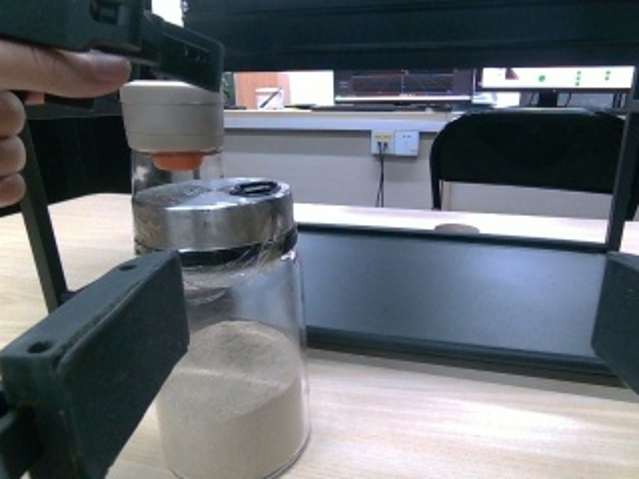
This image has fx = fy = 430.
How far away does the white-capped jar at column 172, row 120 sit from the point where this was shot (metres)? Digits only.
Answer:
0.25
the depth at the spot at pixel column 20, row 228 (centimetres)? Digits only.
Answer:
55
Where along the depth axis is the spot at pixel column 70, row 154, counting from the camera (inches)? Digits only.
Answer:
61
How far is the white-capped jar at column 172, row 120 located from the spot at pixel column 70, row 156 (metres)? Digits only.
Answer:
1.53
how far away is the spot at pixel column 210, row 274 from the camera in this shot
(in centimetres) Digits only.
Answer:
15
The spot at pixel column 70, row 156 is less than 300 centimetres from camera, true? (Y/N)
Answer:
Y
